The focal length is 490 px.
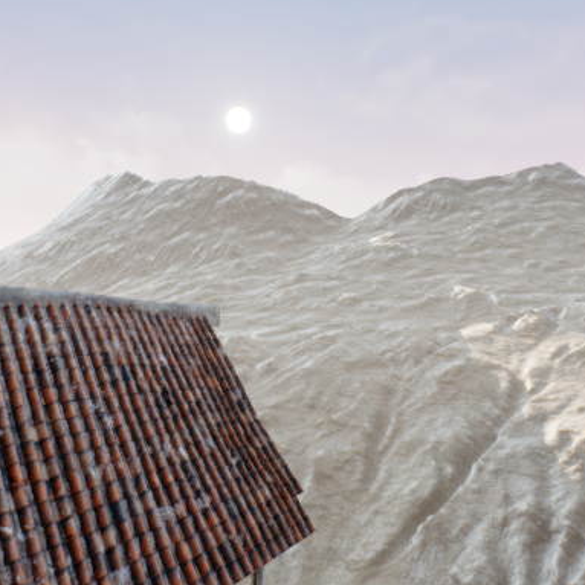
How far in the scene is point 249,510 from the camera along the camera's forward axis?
6.88 meters

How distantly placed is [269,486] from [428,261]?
7343cm

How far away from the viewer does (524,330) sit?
50.2 m

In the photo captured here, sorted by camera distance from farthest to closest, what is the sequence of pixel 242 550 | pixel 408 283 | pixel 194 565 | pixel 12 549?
pixel 408 283
pixel 242 550
pixel 194 565
pixel 12 549

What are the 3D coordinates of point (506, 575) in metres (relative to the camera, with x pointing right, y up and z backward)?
(9.08, -12.03, -24.53)

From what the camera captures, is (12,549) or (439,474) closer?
(12,549)

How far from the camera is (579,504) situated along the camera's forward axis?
27.4 metres

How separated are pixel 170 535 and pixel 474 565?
2307 centimetres

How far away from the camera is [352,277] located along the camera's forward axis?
240ft

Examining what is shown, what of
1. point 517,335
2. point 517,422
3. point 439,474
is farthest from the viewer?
point 517,335

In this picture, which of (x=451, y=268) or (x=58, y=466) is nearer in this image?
(x=58, y=466)

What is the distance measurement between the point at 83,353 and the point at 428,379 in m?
38.2

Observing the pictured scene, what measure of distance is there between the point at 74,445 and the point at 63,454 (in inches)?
7.6

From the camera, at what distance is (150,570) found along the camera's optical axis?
17.1 feet

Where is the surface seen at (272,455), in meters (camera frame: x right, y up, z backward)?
(-0.36, -2.45, -7.96)

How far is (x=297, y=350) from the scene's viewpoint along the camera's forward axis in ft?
155

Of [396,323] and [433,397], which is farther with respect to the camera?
[396,323]

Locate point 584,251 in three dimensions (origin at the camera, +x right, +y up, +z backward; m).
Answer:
(42.71, 6.76, -77.41)

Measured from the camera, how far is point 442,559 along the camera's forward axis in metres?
25.5

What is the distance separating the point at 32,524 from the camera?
453 centimetres

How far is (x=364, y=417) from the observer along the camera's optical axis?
36835mm

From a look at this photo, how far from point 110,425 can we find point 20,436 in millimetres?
1155

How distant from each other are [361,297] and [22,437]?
60.5m
